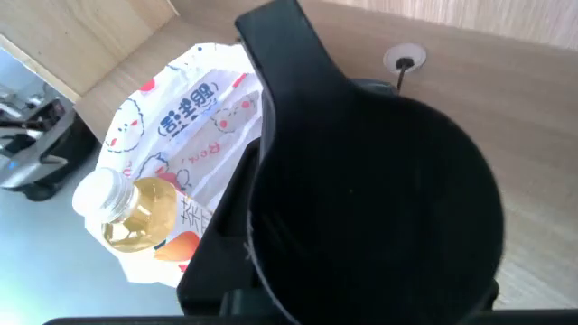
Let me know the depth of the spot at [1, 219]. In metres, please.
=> 1.664 m
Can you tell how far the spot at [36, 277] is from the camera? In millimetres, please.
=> 1338 mm
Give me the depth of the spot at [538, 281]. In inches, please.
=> 9.8 in
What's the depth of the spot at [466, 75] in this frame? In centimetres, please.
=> 37.4 cm
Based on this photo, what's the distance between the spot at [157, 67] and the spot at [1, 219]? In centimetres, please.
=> 179.3 cm
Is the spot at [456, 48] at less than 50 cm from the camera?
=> yes
